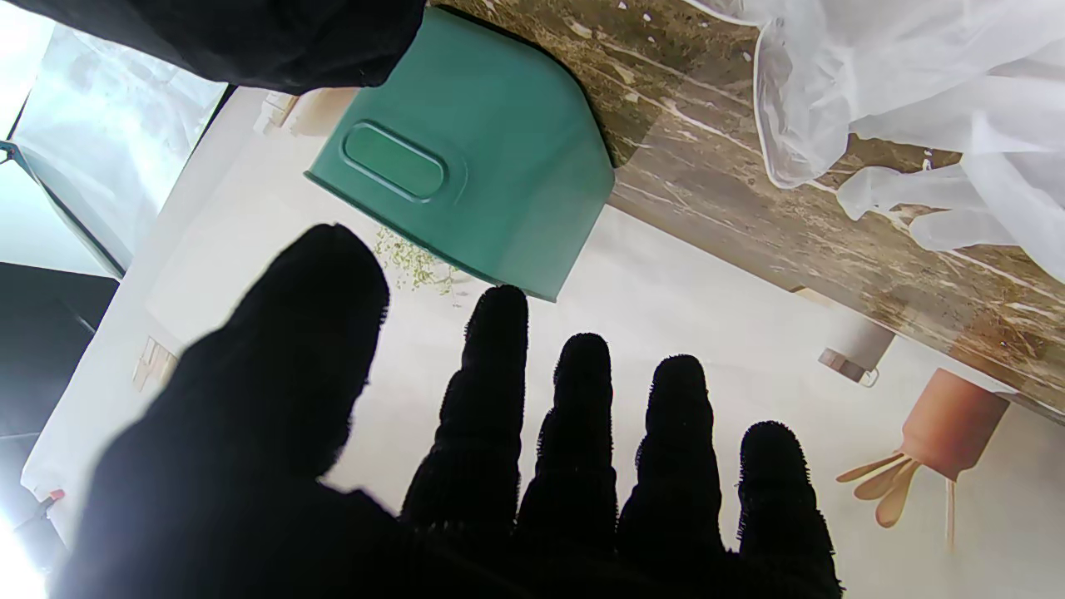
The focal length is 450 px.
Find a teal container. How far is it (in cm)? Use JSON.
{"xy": [463, 152], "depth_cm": 27.9}
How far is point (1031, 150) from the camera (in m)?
0.14
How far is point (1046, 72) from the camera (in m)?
0.12
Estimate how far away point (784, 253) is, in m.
0.41
